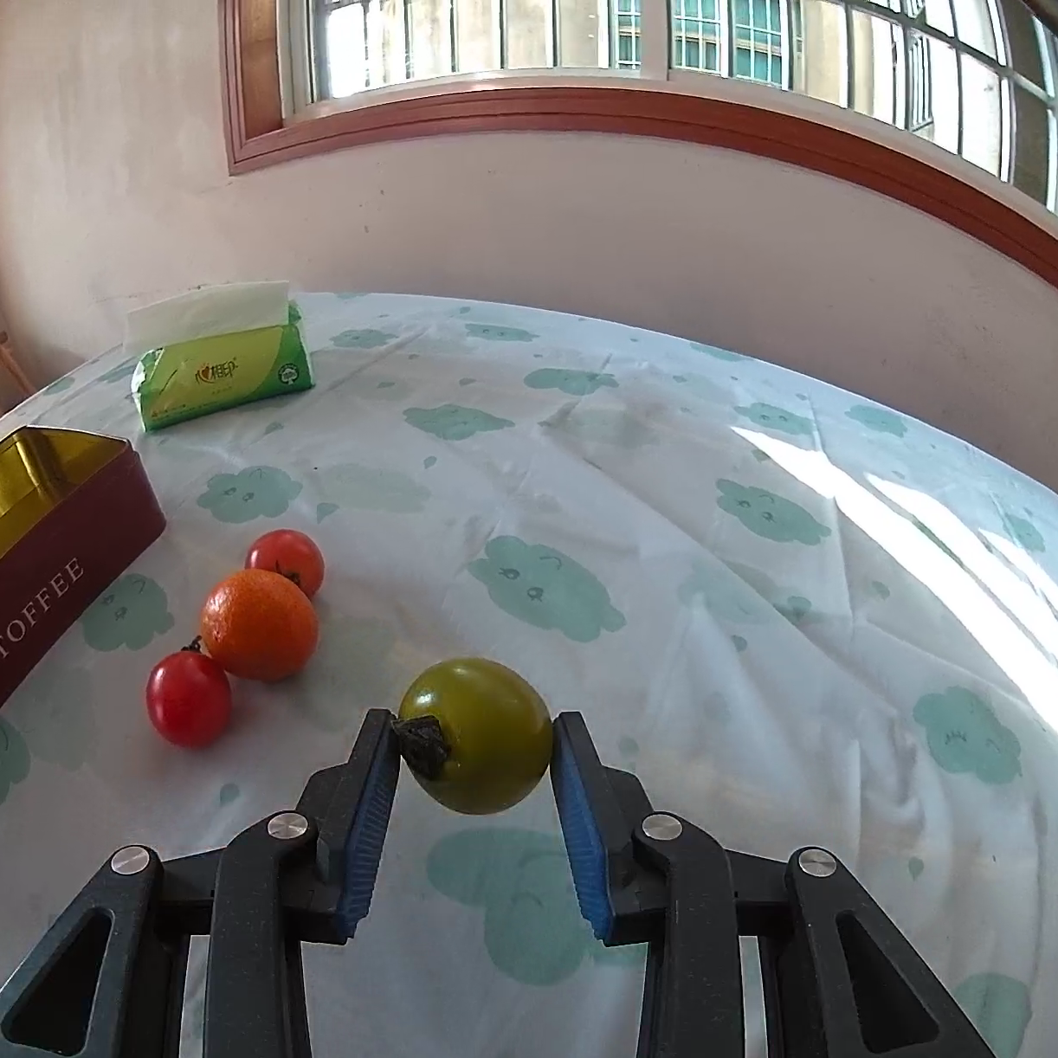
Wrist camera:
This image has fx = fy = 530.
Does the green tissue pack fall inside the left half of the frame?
Yes
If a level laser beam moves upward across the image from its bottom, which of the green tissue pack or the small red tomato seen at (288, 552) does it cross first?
The small red tomato
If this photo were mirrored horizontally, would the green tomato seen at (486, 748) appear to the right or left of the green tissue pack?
Left
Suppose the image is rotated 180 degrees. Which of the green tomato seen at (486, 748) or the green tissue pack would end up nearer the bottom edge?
The green tissue pack
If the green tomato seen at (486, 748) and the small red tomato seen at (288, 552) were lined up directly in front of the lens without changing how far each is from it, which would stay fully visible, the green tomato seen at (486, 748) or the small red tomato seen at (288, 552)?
The green tomato
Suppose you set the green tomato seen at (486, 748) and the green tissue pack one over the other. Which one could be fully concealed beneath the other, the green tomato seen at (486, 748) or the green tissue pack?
The green tomato
